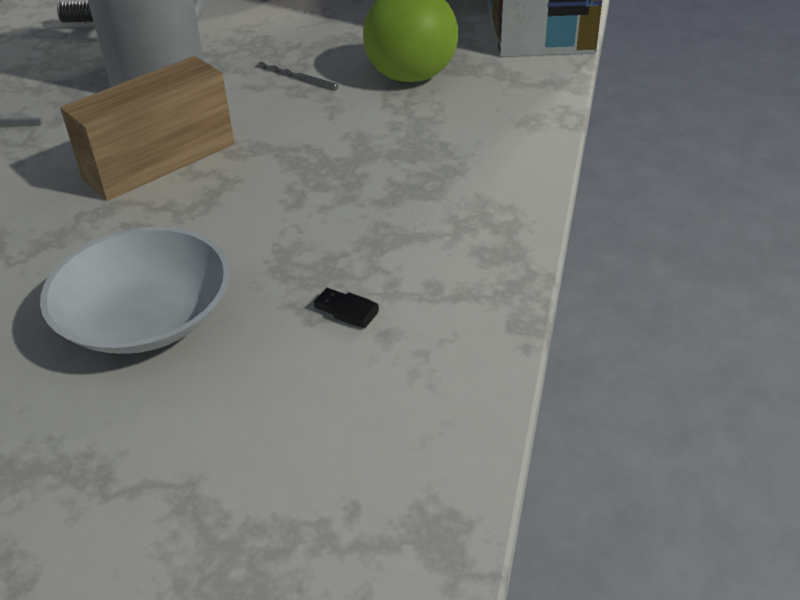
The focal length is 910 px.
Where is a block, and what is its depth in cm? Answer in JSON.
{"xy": [149, 126], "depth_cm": 51.4}
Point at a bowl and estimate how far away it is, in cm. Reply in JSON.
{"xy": [135, 289], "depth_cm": 45.3}
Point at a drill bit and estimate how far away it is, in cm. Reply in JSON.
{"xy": [300, 76], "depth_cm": 61.8}
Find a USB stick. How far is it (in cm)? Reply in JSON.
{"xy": [347, 307], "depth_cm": 43.4}
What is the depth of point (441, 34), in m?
0.580
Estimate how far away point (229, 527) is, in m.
0.351
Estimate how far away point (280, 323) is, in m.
0.437
